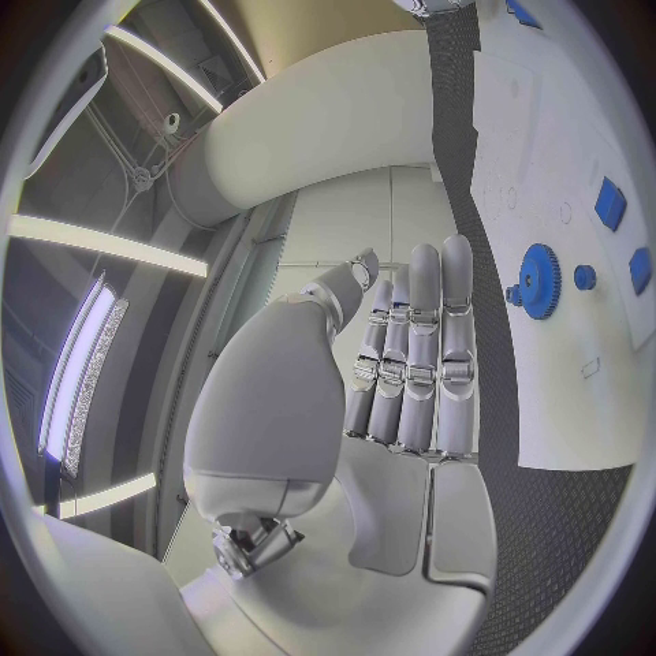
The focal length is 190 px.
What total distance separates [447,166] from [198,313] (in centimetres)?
161.6

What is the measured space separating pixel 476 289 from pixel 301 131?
1219 millimetres

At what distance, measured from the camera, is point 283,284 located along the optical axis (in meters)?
1.284

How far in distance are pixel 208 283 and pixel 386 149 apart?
1574 mm

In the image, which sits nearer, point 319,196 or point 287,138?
point 287,138

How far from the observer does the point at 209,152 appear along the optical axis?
934 millimetres

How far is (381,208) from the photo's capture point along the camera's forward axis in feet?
4.135

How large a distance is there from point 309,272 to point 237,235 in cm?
104.8

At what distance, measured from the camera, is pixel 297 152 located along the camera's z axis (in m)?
1.047

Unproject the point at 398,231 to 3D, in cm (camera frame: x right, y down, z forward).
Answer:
(46.0, -53.9, 115.4)

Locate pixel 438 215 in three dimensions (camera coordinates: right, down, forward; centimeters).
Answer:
(76.3, -65.8, 110.4)

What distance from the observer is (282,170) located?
1161 millimetres

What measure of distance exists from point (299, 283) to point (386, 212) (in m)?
0.758

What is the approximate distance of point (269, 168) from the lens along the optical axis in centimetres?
113.8

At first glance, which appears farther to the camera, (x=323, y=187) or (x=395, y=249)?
(x=323, y=187)

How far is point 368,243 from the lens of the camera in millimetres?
1171

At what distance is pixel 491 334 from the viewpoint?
24.3 cm

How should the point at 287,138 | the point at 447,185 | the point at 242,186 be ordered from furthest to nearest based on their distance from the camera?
the point at 242,186, the point at 287,138, the point at 447,185

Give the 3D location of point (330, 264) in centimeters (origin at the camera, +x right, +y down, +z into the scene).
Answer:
(-0.5, -35.1, 120.5)

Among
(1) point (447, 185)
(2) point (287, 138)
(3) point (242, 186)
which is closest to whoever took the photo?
(1) point (447, 185)

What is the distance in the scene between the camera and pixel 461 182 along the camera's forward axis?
298 mm

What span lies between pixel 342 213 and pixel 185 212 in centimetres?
146.7

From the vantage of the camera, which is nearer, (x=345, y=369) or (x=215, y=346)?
(x=345, y=369)
